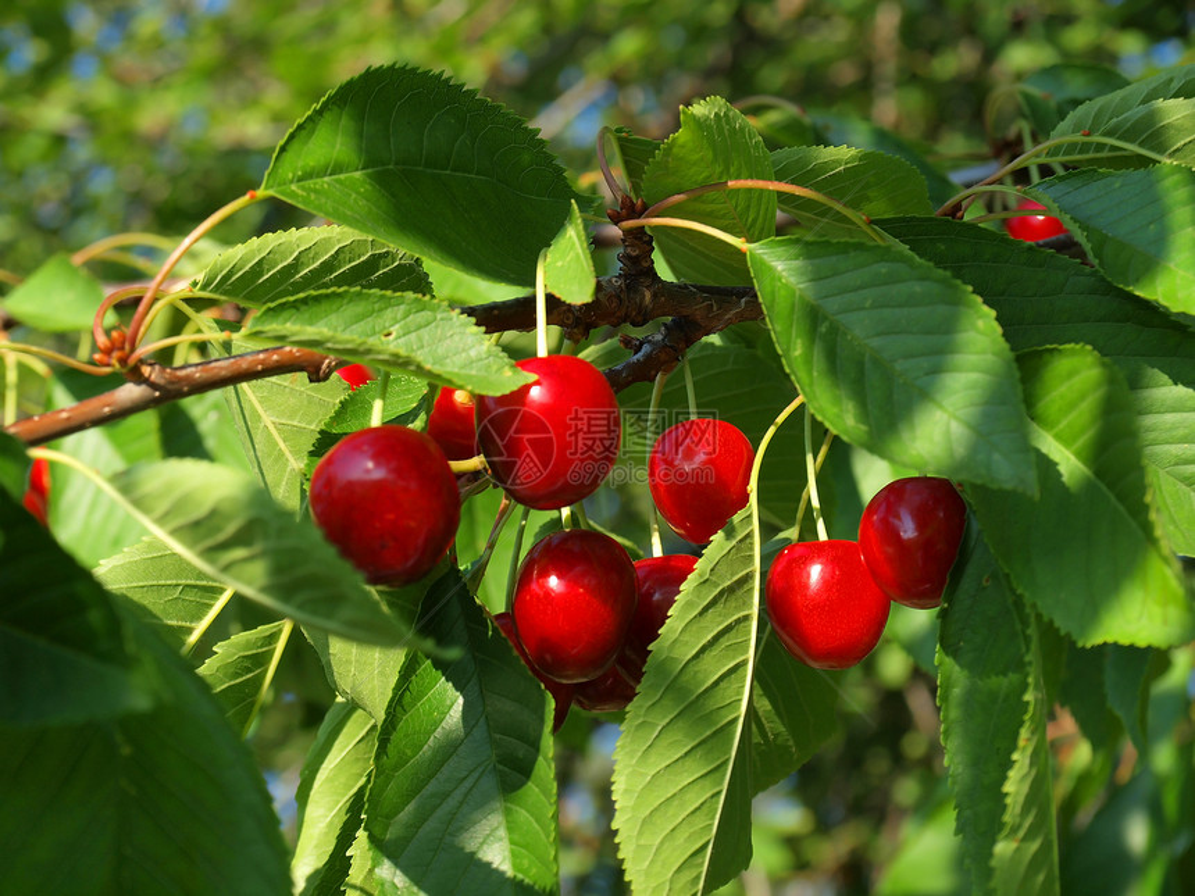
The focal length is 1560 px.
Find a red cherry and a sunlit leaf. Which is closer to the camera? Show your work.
Red cherry: at (386, 503), depth ≈ 21.8 cm
Sunlit leaf: at (425, 171), depth ≈ 25.4 cm
Depths: 21.8 < 25.4
Closer to the camera: red cherry
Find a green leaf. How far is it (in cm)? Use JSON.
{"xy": [702, 718], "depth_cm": 25.1}
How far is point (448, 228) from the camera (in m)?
0.257
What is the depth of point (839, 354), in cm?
22.9
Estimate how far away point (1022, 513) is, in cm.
22.6
